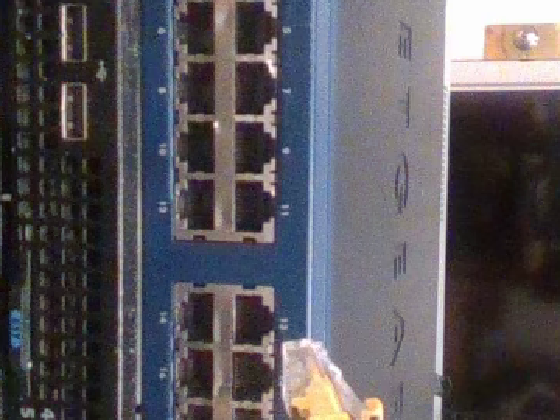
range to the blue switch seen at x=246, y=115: 23.0 centimetres
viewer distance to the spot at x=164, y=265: 23.7 centimetres
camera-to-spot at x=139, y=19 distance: 23.3 centimetres
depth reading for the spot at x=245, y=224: 23.2 centimetres
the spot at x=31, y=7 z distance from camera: 23.1 centimetres
